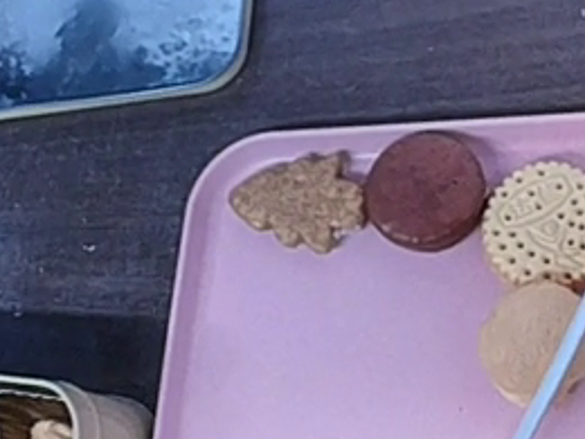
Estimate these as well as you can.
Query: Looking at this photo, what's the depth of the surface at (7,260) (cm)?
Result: Around 35.2 cm.
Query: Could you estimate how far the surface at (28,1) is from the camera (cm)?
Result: Around 40.5 cm.
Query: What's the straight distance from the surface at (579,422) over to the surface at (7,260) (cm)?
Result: Around 26.3 cm.
